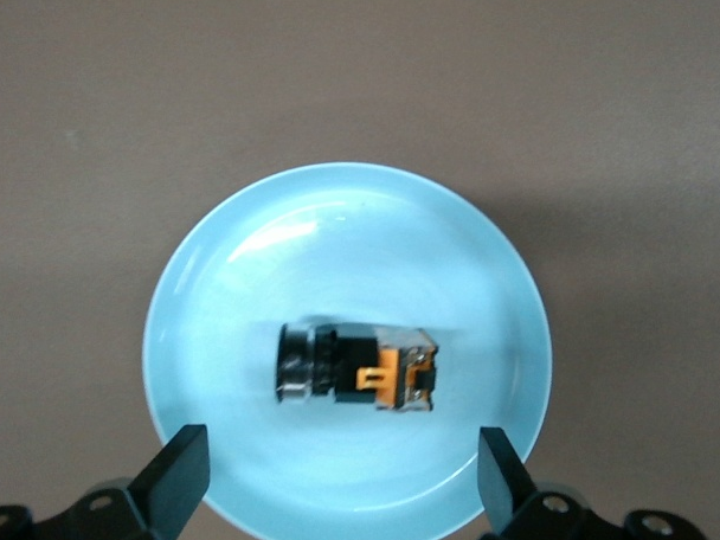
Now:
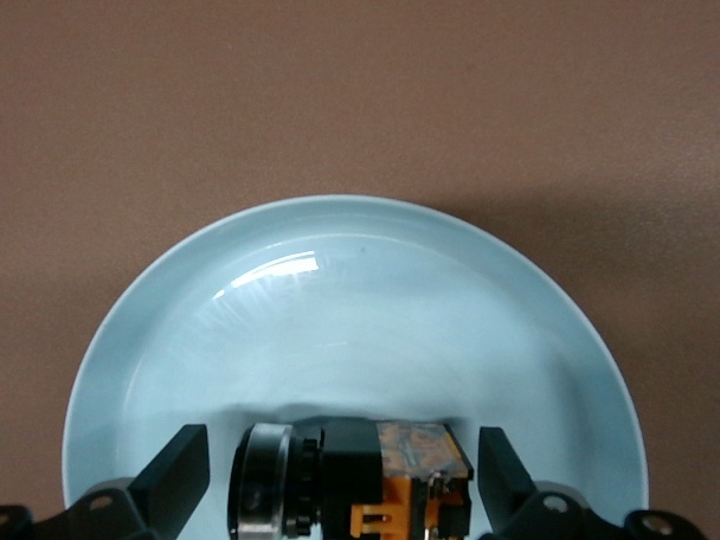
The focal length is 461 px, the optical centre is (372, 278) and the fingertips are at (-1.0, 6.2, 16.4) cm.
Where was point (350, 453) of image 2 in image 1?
[355, 338]
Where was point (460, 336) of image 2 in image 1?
[432, 267]
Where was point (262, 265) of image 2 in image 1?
[287, 214]
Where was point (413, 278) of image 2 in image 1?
[399, 225]
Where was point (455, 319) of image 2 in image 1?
[429, 255]
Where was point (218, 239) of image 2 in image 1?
[258, 194]
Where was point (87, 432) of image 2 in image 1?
[161, 336]
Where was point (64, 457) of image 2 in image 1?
[147, 353]
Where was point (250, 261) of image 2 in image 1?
[278, 210]
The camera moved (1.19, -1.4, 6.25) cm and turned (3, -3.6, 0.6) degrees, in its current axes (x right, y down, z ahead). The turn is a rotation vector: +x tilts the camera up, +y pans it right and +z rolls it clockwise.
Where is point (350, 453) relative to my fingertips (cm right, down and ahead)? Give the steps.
Same point in image 1: (355, 338)
Lens distortion: small
With the camera's turn undone = (355, 338) rotated by (-3, 3.6, -0.6) degrees = (385, 363)
Disparity in y = 363 - 453 = -90 px
Pixels from centre = 363 - 278 = 85 px
Depth = (focal length × move down - pixels from centre × move ahead) / disparity = (461 × (-1.4) - 85 × 6.25) / (-90) = (-645.4 - 531.25) / (-90) = -1176.65 / (-90) = 13.1 cm
Right of the camera = (x - centre x) × depth / focal length = (350 - 372) × 13.1 / 461 = -0.6 cm
Down from the camera = (y - centre y) × depth / focal length = (453 - 278) × 13.1 / 461 = 5.0 cm
Offset = (right, down, depth) - fingertips = (-0.6, 5.0, 13.1) - (-1.0, 6.2, 16.4) = (0.4, -1.2, -3.3) cm
Between the fingers? maybe
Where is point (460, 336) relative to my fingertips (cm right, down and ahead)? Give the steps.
Same point in image 1: (432, 267)
Lens distortion: small
With the camera's turn undone = (432, 267) rotated by (-3, 3.6, -0.6) degrees = (462, 290)
Disparity in y = 290 - 336 = -46 px
Pixels from centre = 290 - 278 = 12 px
Depth = (focal length × move down - pixels from centre × move ahead) / disparity = (461 × (-1.4) - 12 × 6.25) / (-46) = (-645.4 - 75) / (-46) = -720.4 / (-46) = 15.7 cm
Right of the camera = (x - centre x) × depth / focal length = (460 - 372) × 15.7 / 461 = 3.0 cm
Down from the camera = (y - centre y) × depth / focal length = (336 - 278) × 15.7 / 461 = 2.0 cm
Offset = (right, down, depth) - fingertips = (3.0, 2.0, 15.7) - (-1.0, 6.2, 16.4) = (4.0, -4.2, -0.7) cm
Between the fingers? no
